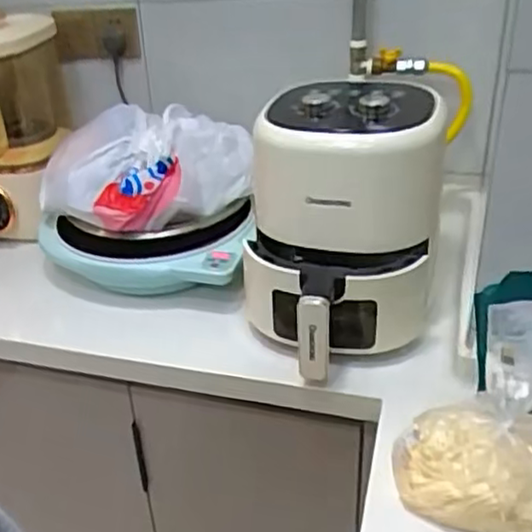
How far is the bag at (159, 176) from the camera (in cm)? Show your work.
Edges: (45, 168), (252, 168)
Physical span ≈ 30.8 cm
Apparent span = 252 − 45 = 207 px
Focal length ≈ 680 px
Depth = focal length × physical span ÷ apparent span = 680 × 30.8 ÷ 207 = 101.2 cm
